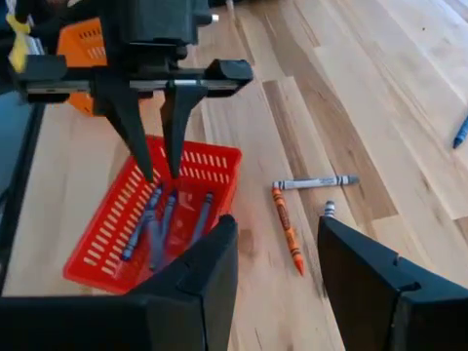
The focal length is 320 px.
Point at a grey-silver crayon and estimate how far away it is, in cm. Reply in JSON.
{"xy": [206, 205], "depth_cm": 33.3}
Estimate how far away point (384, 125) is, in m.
0.371
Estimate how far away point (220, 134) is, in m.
0.395
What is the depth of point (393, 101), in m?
0.389
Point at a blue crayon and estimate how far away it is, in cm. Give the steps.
Location: (147, 215)
Endpoints: (126, 260), (161, 187)
Span in the image = sqrt((161 - 126)^2 + (260 - 187)^2) = 81 px
True span: about 8.4 cm
Distance = focal length * true span / span in the image = 320 * 8.4 / 81 = 33.2 cm
